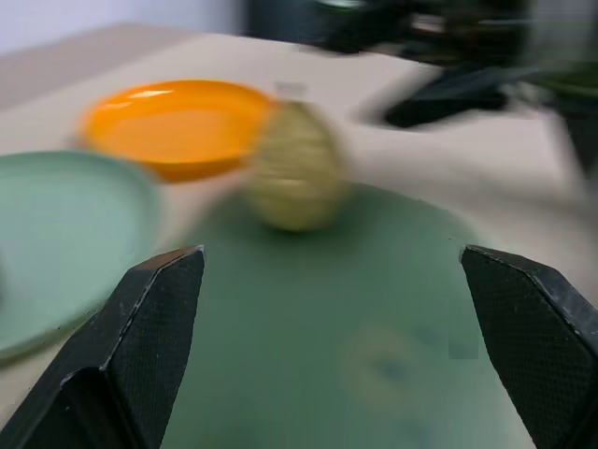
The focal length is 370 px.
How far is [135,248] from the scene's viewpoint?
242 millimetres

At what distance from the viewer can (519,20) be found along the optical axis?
0.565 ft

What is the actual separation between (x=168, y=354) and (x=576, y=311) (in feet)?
0.248

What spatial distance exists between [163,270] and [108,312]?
1.4cm

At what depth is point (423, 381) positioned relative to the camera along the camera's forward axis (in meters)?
0.181

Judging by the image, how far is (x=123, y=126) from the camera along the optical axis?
38.3cm

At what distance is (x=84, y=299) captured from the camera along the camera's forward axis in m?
0.210

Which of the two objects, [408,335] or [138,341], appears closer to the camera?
[138,341]

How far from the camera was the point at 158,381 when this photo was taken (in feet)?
0.227

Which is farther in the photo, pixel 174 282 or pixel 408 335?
pixel 408 335

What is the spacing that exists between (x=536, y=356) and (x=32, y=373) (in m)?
0.211

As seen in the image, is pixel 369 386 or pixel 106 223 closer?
pixel 369 386

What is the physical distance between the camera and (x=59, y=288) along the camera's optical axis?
21.7 centimetres

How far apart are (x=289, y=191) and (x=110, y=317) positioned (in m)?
0.171

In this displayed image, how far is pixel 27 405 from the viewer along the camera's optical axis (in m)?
0.051

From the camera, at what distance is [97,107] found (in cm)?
38.1

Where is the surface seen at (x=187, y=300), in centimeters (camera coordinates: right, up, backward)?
(-2.6, -1.8, -8.6)

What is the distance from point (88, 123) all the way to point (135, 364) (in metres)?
0.362

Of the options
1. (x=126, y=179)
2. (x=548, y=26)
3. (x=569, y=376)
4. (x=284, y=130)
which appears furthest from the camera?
(x=126, y=179)

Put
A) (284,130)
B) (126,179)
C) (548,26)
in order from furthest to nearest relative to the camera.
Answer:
(126,179), (284,130), (548,26)

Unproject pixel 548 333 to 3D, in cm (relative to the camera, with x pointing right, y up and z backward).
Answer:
(4.5, -2.0, -6.6)

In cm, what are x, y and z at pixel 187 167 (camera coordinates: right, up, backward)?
(-9.3, 4.8, -31.0)

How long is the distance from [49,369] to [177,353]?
0.086 feet
